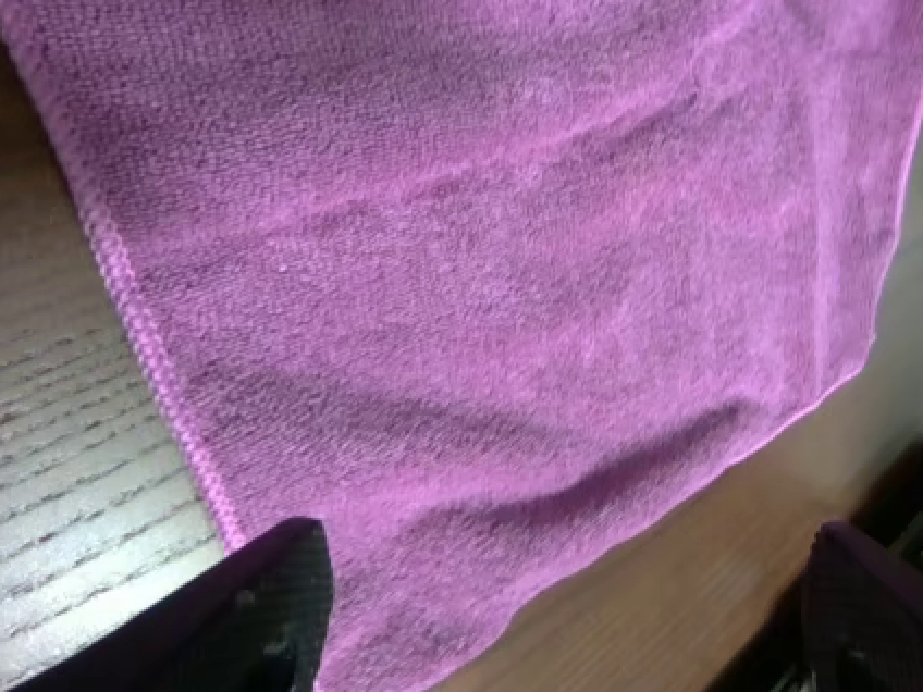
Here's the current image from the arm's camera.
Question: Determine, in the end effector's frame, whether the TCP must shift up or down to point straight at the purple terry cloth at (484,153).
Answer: up

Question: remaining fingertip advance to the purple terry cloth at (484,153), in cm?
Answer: 11.6

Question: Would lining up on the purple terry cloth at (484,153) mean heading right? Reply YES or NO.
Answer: NO

